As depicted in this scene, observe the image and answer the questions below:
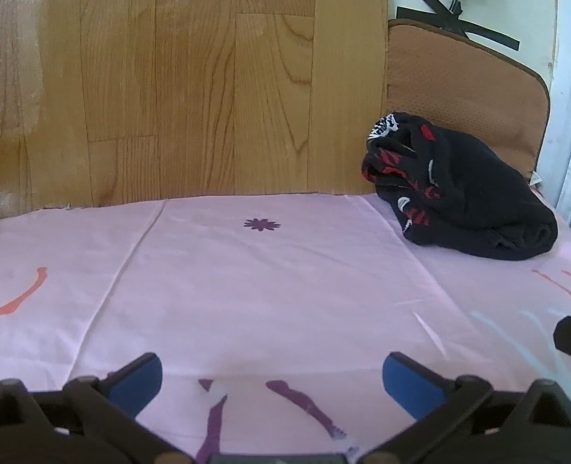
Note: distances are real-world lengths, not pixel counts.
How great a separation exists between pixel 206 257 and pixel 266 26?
0.257 meters

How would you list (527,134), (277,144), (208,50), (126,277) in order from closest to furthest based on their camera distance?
(126,277) → (208,50) → (277,144) → (527,134)

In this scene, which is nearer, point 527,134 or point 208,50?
point 208,50

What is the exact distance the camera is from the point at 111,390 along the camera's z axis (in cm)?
8.6

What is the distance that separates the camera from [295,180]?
1.381 feet

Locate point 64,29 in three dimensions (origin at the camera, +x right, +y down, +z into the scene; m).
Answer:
(-0.239, -0.235, 0.290)

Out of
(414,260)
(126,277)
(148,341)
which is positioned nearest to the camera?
(148,341)

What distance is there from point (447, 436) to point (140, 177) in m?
0.400

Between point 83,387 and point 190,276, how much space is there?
0.173m

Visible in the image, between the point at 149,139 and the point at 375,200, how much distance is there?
26.8 cm

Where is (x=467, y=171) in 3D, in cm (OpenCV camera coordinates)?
(17.5, -6.2, 30.7)

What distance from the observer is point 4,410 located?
6.0cm

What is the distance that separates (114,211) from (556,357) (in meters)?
0.425

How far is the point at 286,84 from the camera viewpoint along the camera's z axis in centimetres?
37.3

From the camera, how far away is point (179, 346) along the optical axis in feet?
0.603

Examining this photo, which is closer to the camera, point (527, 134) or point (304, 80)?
point (304, 80)

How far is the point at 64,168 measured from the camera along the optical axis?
359 millimetres

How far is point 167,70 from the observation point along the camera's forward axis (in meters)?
0.342

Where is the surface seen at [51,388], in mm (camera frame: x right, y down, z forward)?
(-123, 78, 143)

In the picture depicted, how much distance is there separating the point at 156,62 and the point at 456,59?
0.363 meters

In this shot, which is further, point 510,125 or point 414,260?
point 510,125

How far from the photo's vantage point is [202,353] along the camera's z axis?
18.1 centimetres

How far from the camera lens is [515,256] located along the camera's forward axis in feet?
0.969
